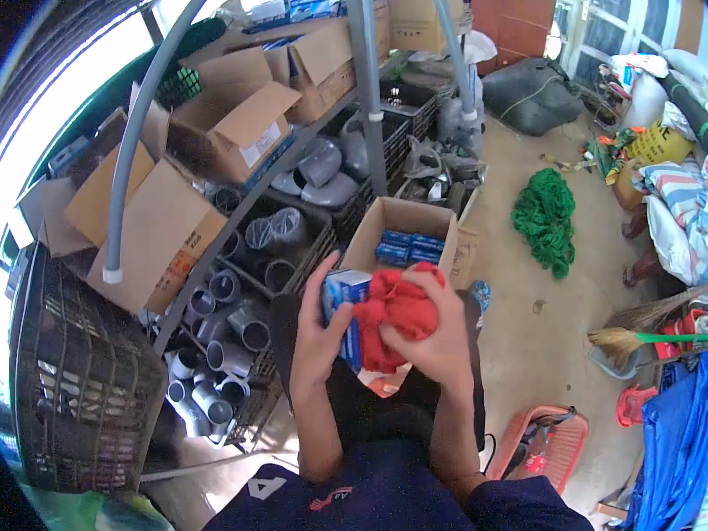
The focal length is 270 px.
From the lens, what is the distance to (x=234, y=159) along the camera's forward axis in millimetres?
419

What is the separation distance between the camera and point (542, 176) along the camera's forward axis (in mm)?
1192

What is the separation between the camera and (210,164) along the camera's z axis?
0.395 m

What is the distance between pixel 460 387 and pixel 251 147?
491 mm

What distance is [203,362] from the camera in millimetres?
846

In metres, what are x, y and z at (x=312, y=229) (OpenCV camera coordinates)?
(-0.153, -0.131, 0.987)

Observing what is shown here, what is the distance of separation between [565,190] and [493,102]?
0.797 metres

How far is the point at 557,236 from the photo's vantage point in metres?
1.052

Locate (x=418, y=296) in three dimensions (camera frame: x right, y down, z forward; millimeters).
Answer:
(63, 31, 262)

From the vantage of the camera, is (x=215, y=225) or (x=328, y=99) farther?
(x=328, y=99)

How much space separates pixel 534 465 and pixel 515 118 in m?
2.002

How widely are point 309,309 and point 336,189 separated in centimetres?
79.1

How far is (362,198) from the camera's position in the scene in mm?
1032

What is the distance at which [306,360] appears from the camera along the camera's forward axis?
0.298 m

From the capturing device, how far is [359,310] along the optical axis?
26.9 centimetres

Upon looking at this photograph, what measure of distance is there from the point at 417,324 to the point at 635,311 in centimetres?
153.9

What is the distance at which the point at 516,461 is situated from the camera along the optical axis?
75.9 cm

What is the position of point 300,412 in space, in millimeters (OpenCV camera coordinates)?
(-72, 185, 307)

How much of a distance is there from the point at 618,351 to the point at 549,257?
25.02 inches
